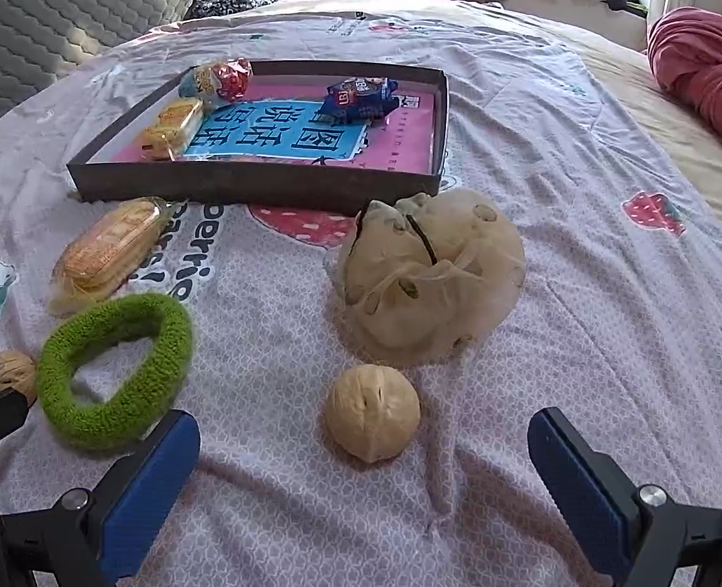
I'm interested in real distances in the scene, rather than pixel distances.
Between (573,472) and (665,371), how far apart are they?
0.124 m

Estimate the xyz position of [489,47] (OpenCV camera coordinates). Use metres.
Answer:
(0.213, -0.411, 0.548)

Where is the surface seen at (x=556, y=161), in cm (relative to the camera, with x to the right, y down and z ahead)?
(16.7, -11.3, 29.9)

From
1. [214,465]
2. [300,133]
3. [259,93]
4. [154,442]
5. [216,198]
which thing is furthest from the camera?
[259,93]

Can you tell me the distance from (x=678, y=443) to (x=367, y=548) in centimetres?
14.2

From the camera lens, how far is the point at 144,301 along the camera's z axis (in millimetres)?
164

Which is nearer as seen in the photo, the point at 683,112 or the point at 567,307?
the point at 567,307

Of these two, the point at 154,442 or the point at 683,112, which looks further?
the point at 683,112

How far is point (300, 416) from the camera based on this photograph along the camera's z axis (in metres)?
0.145

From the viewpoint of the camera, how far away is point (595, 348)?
0.548 feet

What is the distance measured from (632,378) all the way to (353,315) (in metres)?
0.135

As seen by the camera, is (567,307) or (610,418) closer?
(610,418)

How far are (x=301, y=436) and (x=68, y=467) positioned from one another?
0.102m

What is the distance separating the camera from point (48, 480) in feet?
0.370

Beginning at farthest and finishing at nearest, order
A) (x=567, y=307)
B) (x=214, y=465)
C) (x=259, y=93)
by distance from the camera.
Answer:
(x=259, y=93) > (x=567, y=307) > (x=214, y=465)

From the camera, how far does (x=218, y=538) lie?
0.361 ft

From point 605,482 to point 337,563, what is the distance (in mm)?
86

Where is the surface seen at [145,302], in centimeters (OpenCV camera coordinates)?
(-9.9, 0.4, 16.3)

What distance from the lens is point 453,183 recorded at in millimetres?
279

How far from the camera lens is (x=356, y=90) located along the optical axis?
0.329 meters

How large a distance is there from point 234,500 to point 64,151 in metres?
0.423

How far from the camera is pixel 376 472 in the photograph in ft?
0.429

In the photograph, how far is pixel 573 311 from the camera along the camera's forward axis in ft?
0.607
